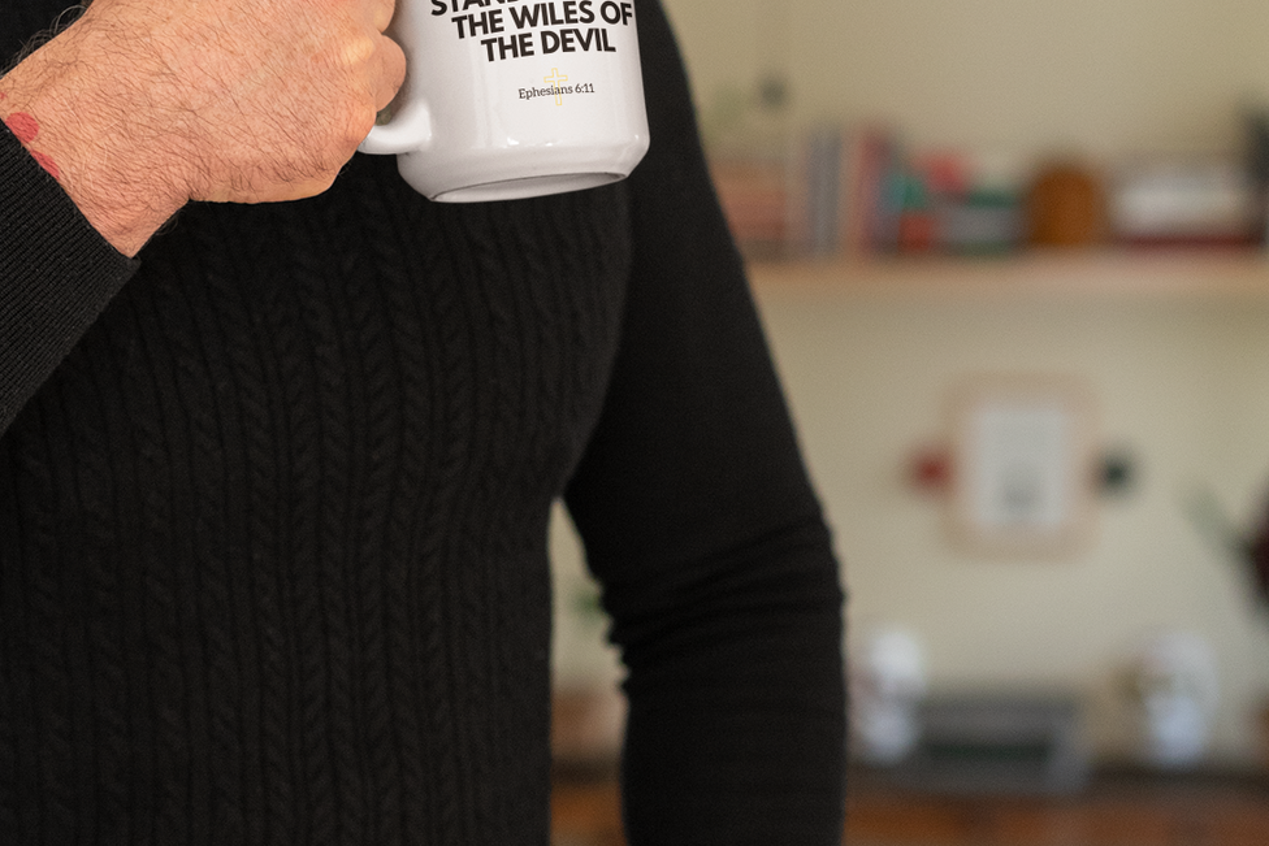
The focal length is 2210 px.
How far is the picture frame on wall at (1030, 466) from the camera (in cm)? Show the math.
Opposite edges: (1023, 375), (1024, 558)
Physical size ≈ 31.4 cm
Apparent size = √((1024 - 1023)² + (558 - 375)²) = 183 px
Distance from the camera = focal length · physical size / apparent size = 2210 · 31.4 / 183 = 379.2 cm
